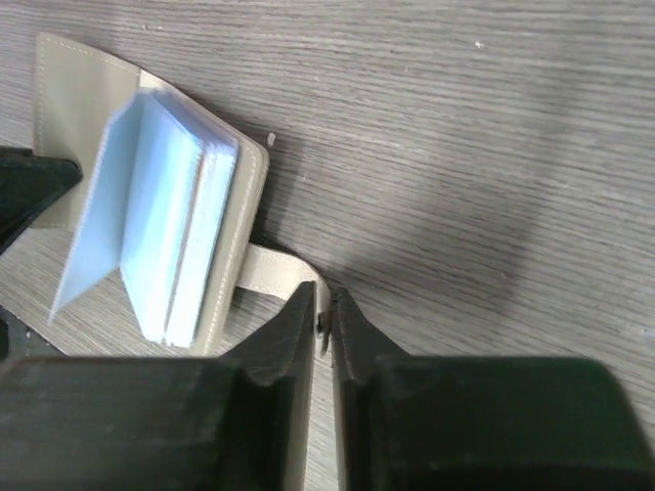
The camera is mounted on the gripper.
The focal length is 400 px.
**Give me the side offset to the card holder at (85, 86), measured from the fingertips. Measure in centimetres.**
Estimate: 12.0 cm to the left.

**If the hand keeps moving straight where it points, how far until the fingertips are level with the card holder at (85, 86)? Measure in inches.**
Approx. 4.2 in.

